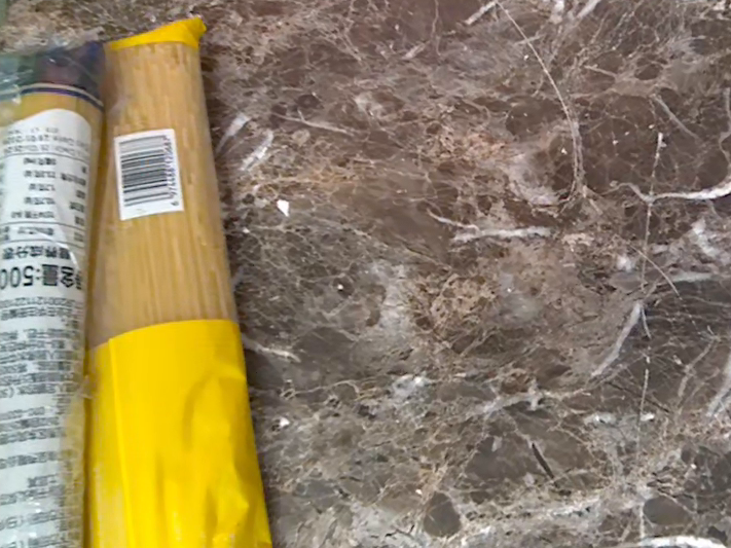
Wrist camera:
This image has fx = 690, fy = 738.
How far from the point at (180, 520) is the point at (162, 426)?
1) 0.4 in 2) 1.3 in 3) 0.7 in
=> 2) 1.3 in
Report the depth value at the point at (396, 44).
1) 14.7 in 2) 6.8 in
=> 1) 14.7 in
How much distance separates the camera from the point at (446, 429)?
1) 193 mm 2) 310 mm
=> 2) 310 mm
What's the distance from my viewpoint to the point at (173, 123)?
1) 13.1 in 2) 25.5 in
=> 1) 13.1 in
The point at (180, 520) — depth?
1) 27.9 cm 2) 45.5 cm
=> 1) 27.9 cm
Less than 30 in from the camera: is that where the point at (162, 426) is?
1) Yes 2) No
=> 1) Yes
